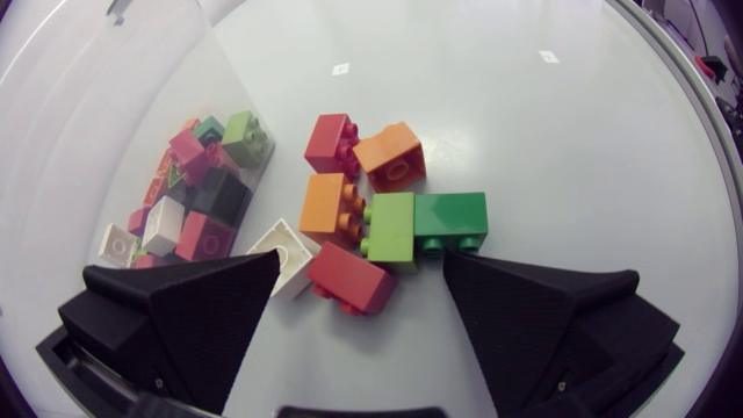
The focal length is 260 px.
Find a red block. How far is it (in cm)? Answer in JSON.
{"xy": [350, 280], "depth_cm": 10.5}
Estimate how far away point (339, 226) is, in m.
0.123
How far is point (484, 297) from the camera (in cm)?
6.8
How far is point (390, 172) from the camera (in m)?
0.136
